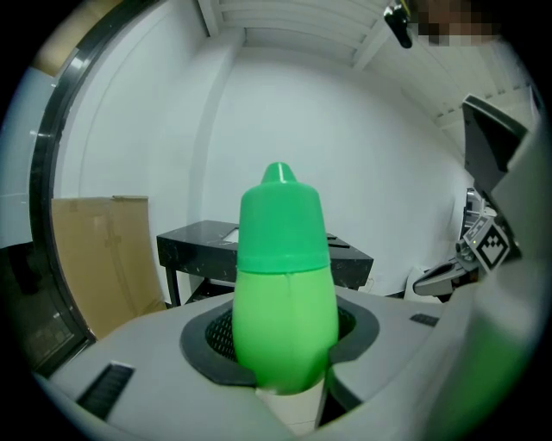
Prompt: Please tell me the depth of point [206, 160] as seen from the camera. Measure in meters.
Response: That's 0.857 m.

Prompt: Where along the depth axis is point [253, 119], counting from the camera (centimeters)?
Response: About 84.0 cm.

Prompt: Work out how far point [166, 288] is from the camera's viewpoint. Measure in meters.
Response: Around 0.756 m.

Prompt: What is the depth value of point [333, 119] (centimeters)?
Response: It's about 87.1 cm away.

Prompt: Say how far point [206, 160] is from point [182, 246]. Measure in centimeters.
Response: I get 69.7 cm.

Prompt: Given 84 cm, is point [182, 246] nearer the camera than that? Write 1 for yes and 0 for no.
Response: 1

